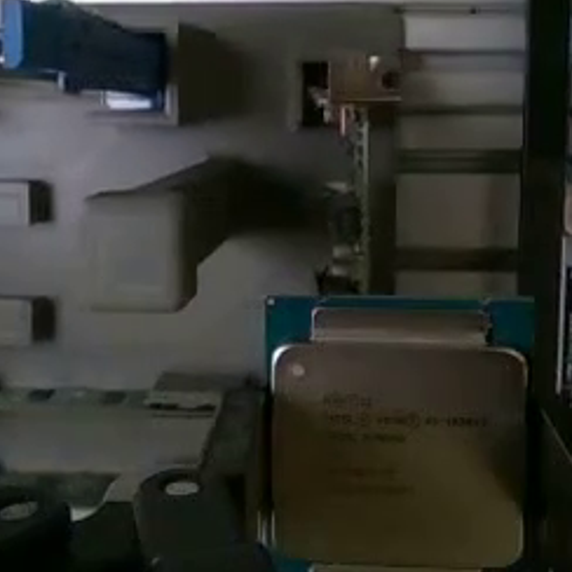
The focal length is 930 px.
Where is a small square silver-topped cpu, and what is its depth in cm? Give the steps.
Location: (399, 439)
Opposite edges: (395, 567), (400, 344)
Size in the image = √((400 - 395)² + (567 - 344)²) = 223 px
Actual size ≈ 3.3 cm
Distance from the camera = focal length · actual size / size in the image = 930 · 3.3 / 223 = 13.8 cm
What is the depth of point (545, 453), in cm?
13.3
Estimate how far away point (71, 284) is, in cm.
36.5
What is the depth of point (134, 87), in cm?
30.2
